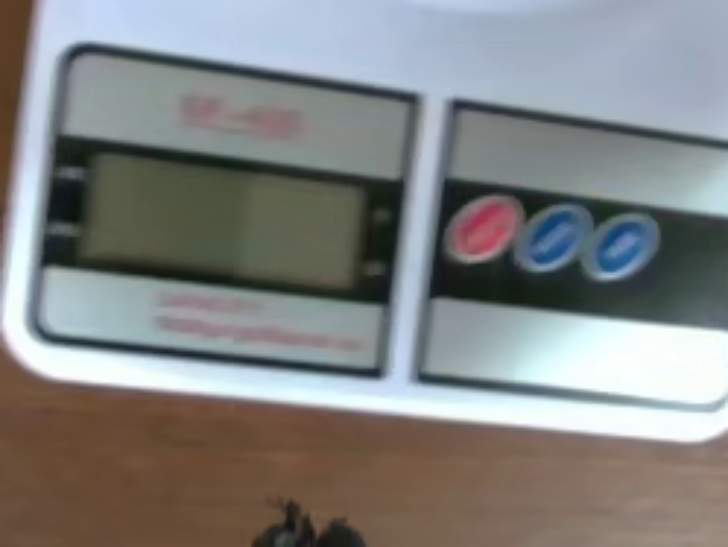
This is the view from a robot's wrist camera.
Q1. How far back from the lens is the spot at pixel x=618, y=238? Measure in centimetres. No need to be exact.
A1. 19 cm

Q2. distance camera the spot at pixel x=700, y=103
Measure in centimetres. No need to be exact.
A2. 20 cm

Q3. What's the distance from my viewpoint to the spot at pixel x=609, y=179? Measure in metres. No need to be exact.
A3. 0.19 m

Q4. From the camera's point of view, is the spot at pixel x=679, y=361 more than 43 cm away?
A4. No

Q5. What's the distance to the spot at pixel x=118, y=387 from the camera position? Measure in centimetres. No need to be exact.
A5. 19 cm

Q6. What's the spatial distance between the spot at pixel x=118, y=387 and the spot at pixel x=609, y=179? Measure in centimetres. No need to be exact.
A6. 11 cm

